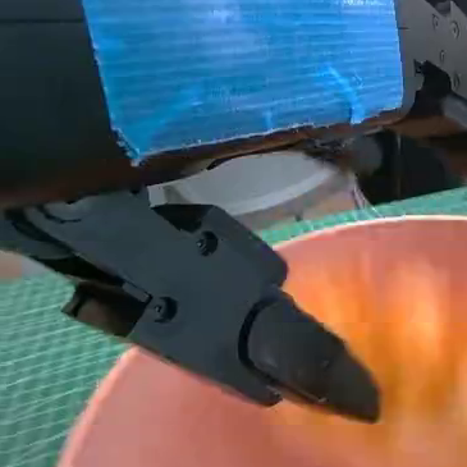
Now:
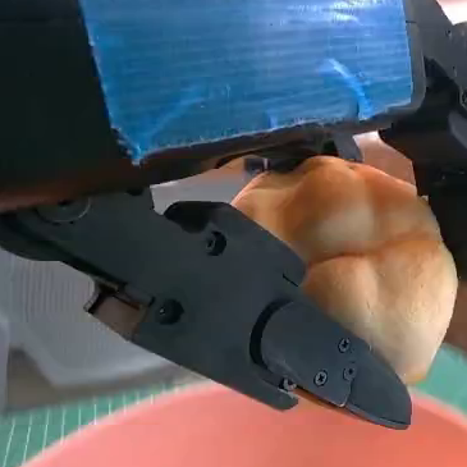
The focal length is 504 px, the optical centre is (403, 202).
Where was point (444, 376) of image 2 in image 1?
out of view
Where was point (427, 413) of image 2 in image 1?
out of view
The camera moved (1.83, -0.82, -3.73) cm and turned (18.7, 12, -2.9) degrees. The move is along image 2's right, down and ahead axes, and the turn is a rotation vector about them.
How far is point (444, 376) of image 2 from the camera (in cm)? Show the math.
In image 1: out of view, so can't triangulate
Depth ≈ 47.9 cm
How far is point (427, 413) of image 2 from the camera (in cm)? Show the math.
In image 1: out of view, so can't triangulate
Depth ≈ 25.2 cm
